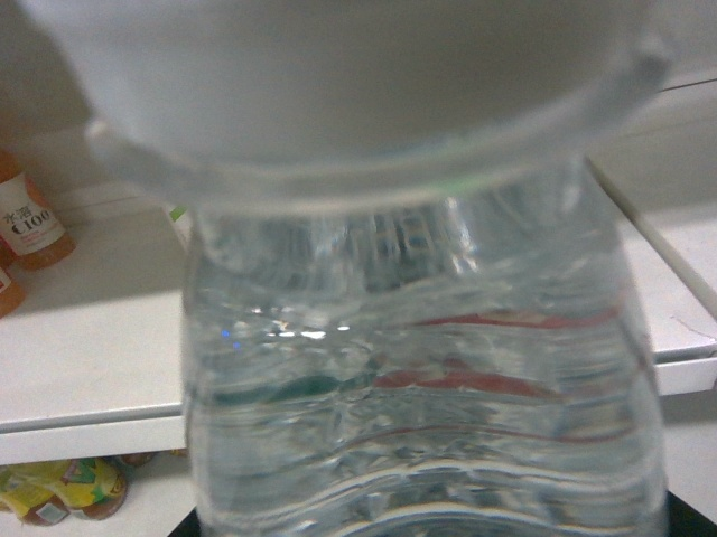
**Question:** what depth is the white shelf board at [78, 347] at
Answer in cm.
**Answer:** 38.7 cm.

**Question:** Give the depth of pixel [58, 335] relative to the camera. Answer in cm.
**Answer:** 40.9 cm.

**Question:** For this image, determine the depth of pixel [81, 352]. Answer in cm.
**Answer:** 37.9 cm.

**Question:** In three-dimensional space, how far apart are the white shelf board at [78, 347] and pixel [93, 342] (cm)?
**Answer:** 1.3 cm.

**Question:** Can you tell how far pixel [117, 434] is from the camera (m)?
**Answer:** 0.317 m.

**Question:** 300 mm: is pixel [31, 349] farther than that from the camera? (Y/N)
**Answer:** Y.

